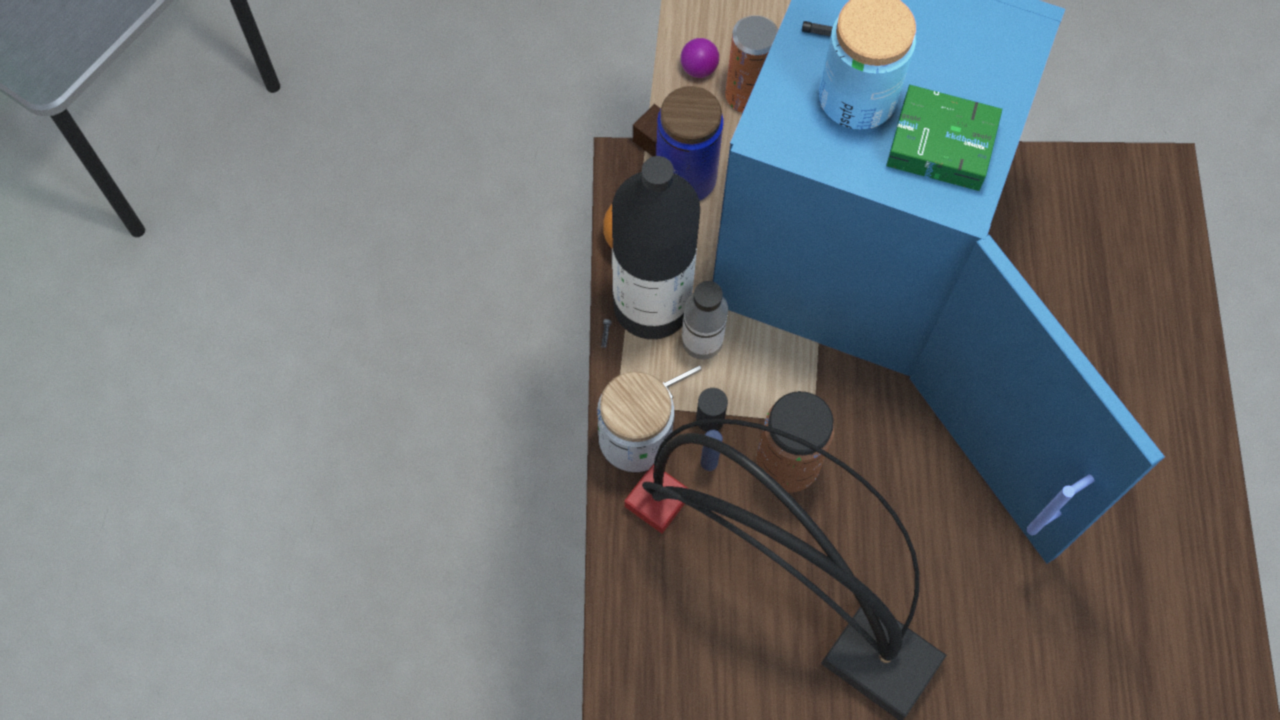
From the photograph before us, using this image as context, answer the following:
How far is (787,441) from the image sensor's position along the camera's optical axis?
1.500 meters

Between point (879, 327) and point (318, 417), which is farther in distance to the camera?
point (318, 417)

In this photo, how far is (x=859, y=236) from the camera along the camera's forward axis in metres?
1.432

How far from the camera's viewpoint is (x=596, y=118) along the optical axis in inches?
112.55

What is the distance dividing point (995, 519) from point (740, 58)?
0.583 metres

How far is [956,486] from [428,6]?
1.736 metres

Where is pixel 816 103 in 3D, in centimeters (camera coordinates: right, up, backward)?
(16.5, 23.9, -140.0)

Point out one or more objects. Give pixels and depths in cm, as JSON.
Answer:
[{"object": "ball", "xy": [699, 57], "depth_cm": 177.3}, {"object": "bottle", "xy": [654, 249], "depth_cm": 147.2}]

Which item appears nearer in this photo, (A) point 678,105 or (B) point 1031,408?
(B) point 1031,408

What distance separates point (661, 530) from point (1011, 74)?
0.584m

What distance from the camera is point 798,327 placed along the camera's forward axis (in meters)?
1.670

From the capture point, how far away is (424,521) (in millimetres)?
2563

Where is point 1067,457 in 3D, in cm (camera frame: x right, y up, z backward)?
(40.2, -9.2, -141.2)

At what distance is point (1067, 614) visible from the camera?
157.7 cm

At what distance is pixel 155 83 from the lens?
2.879 metres

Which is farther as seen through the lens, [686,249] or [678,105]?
[678,105]

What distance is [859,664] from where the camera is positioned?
4.998ft

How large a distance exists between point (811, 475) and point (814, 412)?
0.313 ft
